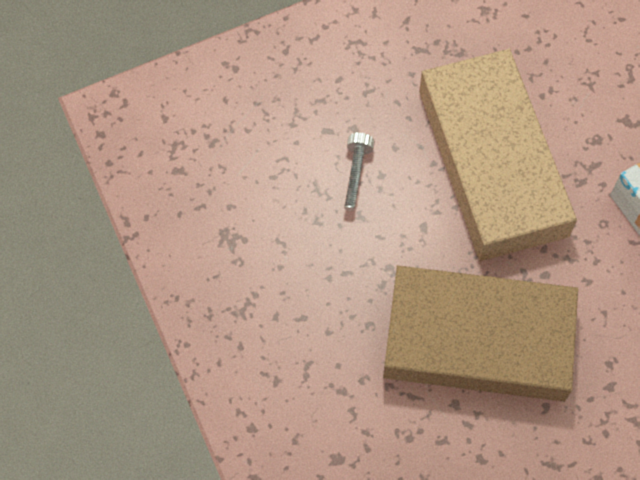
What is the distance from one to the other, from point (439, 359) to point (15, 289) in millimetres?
960

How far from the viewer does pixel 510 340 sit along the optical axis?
585 millimetres

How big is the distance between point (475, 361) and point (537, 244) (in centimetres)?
8.0

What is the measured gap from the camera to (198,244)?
2.067 ft

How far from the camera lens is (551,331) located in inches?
23.08

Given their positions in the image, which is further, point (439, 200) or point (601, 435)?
point (439, 200)

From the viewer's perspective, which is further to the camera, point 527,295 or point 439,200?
point 439,200

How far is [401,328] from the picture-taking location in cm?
58.8

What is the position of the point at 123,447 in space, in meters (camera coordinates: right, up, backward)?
(-0.222, -0.234, -1.371)

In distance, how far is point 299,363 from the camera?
0.605 m

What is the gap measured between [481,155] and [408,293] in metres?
0.084

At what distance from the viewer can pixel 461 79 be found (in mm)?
637

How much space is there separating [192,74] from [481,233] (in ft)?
0.609

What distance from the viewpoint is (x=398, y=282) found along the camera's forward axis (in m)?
0.597

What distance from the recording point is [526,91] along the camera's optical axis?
24.98 inches

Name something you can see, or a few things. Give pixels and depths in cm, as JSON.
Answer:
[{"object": "box", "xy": [496, 155], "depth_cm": 62.0}]

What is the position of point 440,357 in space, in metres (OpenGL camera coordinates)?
(0.058, -0.056, -0.582)
